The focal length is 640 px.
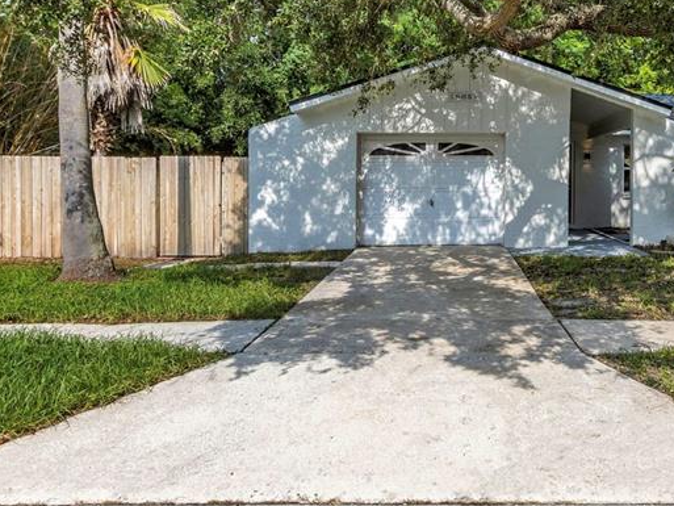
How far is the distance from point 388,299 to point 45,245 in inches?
320

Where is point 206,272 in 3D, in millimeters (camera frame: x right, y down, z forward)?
(-1875, 284, 9802)

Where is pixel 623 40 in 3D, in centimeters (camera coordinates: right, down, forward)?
(492, -366, 1040)

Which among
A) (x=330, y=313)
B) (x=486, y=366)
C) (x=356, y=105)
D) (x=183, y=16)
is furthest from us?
(x=356, y=105)

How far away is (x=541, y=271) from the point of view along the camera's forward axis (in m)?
9.13

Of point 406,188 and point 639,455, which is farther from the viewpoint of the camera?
point 406,188

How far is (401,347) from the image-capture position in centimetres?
545

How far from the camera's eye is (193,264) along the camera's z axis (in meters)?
10.9

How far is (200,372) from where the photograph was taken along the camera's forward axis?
16.4 ft

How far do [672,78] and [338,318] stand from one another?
27.5 ft

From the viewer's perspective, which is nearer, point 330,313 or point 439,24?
point 330,313

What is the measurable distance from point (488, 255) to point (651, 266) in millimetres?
2684

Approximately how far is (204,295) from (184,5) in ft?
13.1

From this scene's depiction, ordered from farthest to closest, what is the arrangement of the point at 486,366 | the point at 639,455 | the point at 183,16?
1. the point at 183,16
2. the point at 486,366
3. the point at 639,455

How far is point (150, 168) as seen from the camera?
12.7 m

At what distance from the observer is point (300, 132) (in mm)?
12350

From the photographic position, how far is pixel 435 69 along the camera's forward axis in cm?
1121

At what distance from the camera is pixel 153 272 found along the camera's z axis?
9.93 m

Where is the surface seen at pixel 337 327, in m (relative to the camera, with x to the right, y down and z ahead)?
(0.02, 0.71, 6.20)

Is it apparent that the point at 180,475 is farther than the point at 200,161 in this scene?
No

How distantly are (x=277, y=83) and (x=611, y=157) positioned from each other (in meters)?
10.5

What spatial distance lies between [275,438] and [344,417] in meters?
0.47

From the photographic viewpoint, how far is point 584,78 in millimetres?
11342
